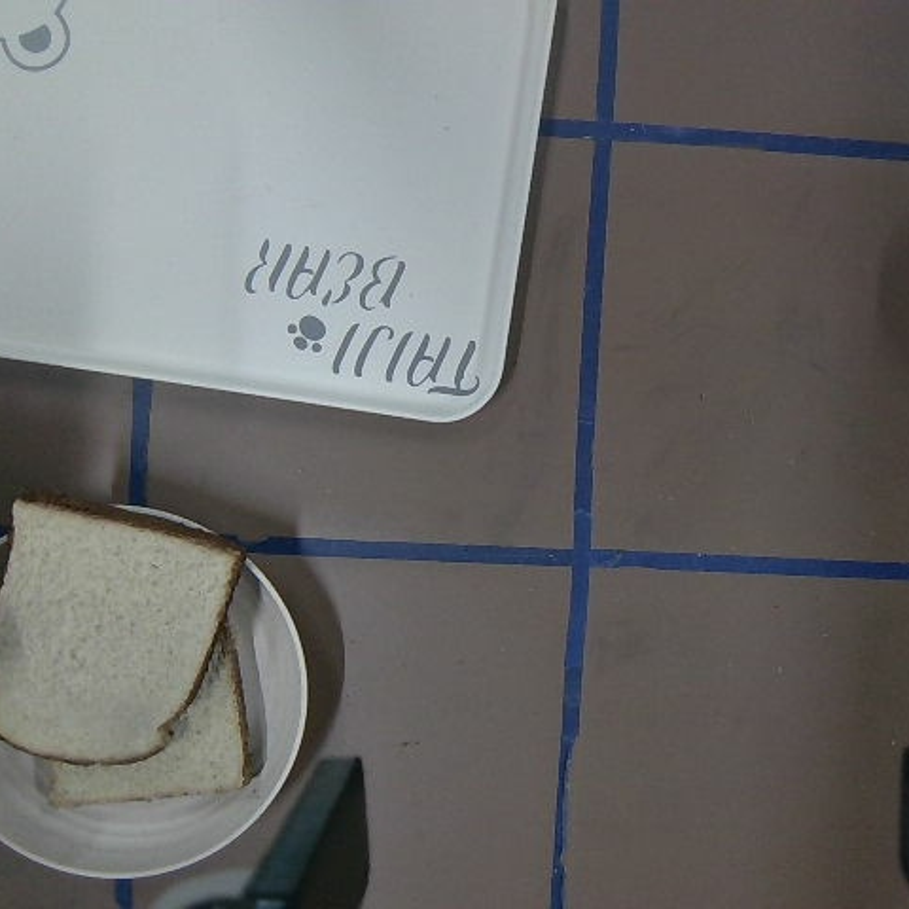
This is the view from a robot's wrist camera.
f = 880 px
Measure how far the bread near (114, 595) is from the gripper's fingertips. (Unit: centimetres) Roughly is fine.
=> 36 cm away.
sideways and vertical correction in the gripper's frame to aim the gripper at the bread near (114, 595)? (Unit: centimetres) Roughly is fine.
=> It's 23 cm left and 4 cm down in the gripper's frame.
